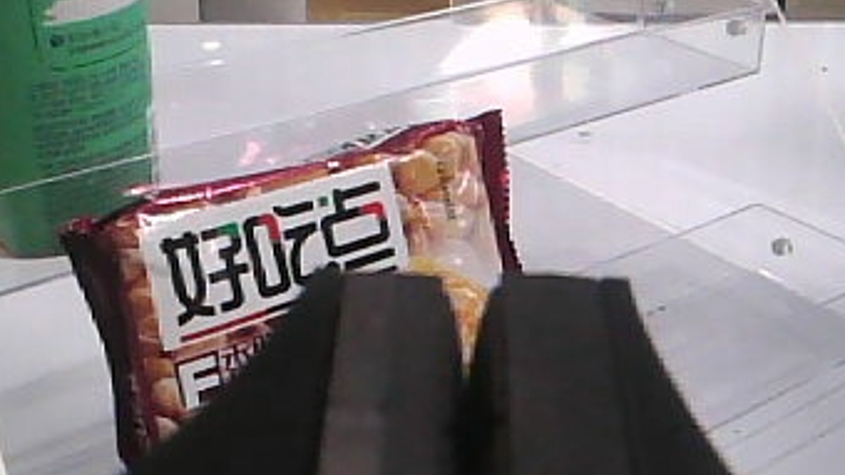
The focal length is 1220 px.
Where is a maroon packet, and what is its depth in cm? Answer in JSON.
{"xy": [190, 269], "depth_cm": 33.5}
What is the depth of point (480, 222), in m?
0.392
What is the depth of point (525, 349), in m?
0.097
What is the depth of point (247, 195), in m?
0.348
